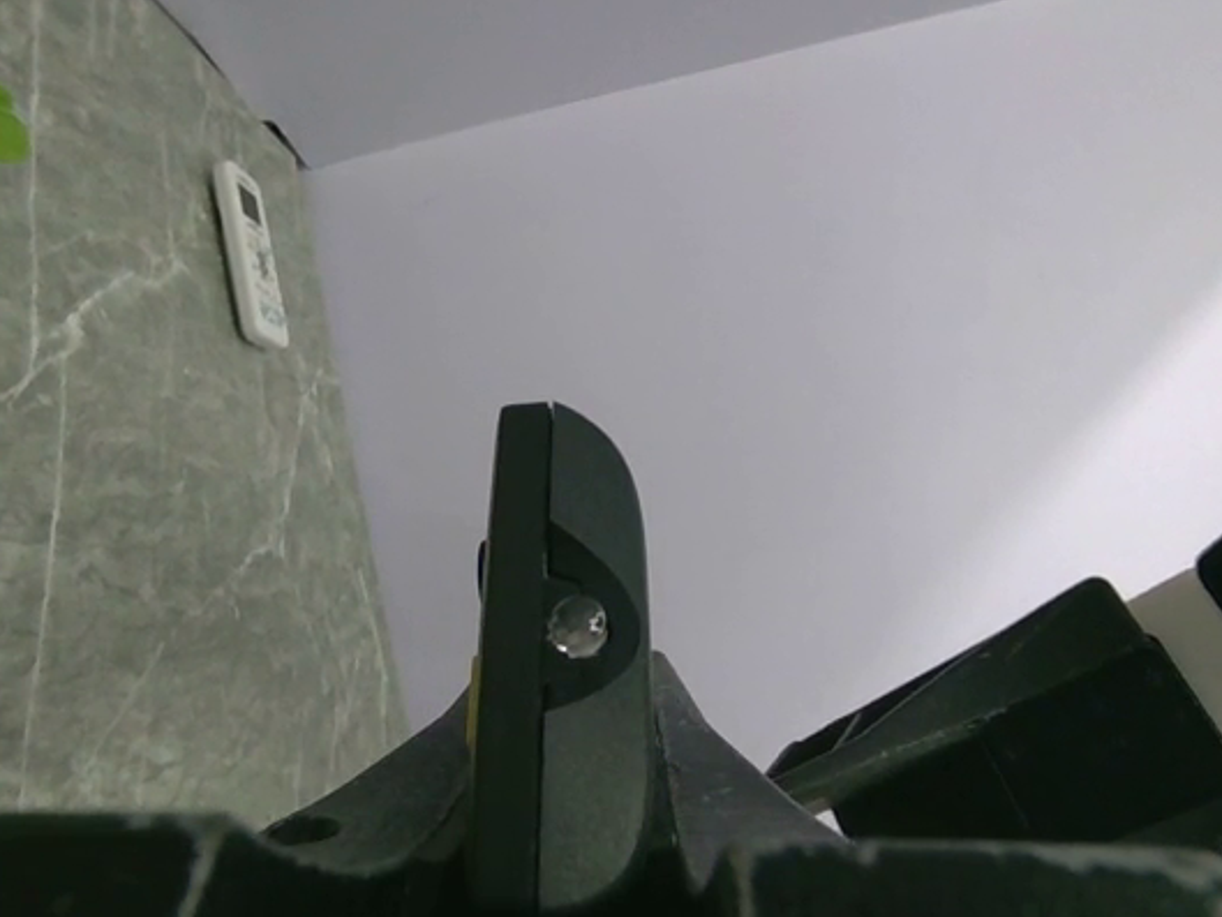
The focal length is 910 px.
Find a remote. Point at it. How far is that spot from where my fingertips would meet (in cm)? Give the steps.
Where the fingertips would meet: at (591, 665), depth ≈ 14.9 cm
Remote: at (239, 195), depth ≈ 64.7 cm
Ahead = object depth - fingertip depth = 64.7 - 14.9 = 49.8 cm
Right of the fingertips ≈ -27.4 cm
Down from the fingertips ≈ -27.9 cm
Straight-line distance = sqrt(ahead^2 + right^2 + down^2) = sqrt(49.8^2 + (-27.4)^2 + (-27.9)^2) = 63.3 cm
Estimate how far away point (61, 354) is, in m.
0.446
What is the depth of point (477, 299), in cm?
86.5
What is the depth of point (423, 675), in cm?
85.5
